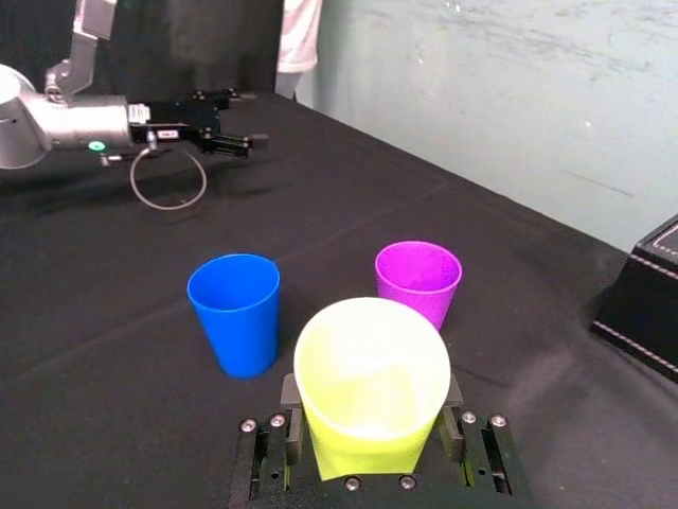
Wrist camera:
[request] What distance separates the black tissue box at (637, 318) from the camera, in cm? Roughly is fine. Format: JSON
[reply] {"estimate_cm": 34}
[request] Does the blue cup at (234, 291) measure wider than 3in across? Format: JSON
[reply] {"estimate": false}
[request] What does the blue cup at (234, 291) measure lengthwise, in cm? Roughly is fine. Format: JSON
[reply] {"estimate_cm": 9}
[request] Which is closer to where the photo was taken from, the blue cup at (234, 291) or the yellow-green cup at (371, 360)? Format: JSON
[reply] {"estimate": "yellow-green cup"}
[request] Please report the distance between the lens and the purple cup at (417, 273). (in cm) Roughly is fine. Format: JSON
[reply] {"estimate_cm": 35}
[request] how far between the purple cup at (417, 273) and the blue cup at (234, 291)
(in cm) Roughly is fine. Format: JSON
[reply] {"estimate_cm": 15}
